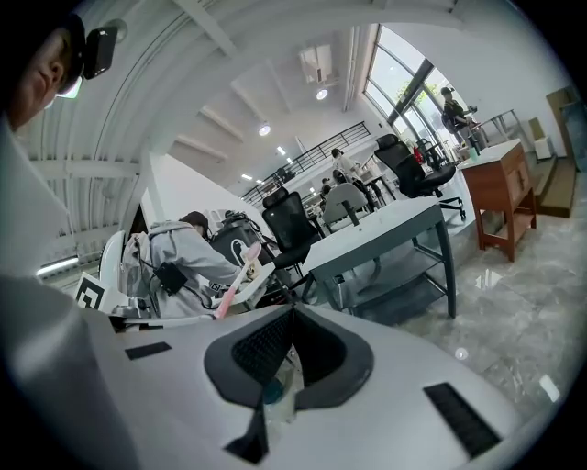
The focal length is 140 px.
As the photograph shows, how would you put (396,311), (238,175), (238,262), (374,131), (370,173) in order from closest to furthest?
(396,311), (238,262), (370,173), (374,131), (238,175)

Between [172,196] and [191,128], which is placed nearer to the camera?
[172,196]

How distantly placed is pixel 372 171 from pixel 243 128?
6.073 meters

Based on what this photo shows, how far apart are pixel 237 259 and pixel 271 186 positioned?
6101 millimetres

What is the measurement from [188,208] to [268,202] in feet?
6.278

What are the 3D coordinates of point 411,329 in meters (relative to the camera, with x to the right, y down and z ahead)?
(0.659, 0.523, 0.556)

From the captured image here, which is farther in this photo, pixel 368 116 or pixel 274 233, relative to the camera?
pixel 368 116

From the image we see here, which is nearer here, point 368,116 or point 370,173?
point 370,173

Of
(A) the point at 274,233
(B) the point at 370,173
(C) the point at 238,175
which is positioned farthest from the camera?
(C) the point at 238,175

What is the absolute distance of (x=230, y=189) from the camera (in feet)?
21.146

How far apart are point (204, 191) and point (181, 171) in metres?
0.735

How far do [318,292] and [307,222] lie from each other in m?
0.736

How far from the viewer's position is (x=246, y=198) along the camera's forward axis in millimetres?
6582

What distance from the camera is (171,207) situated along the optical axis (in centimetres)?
197.2

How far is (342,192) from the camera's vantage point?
45.31 inches

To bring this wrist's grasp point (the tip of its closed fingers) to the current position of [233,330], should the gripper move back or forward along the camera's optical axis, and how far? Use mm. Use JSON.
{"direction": "back", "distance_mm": 42}

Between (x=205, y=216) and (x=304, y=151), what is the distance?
5788 millimetres

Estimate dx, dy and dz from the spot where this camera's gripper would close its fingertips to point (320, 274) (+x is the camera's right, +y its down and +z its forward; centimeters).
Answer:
(12.7, 12.0, 51.6)

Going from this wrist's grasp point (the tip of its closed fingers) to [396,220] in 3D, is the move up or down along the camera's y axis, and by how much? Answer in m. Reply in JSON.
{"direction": "up", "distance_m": 0.127}

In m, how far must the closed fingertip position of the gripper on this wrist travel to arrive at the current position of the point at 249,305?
0.741

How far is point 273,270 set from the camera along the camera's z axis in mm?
1116

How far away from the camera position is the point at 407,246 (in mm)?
857

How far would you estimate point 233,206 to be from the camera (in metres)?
3.900

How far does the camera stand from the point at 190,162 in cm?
460.8

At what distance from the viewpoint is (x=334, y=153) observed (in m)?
2.520

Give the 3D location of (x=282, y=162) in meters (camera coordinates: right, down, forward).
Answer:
(-0.624, -3.741, 6.474)

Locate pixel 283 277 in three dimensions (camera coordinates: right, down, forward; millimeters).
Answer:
(-131, 510, 1673)
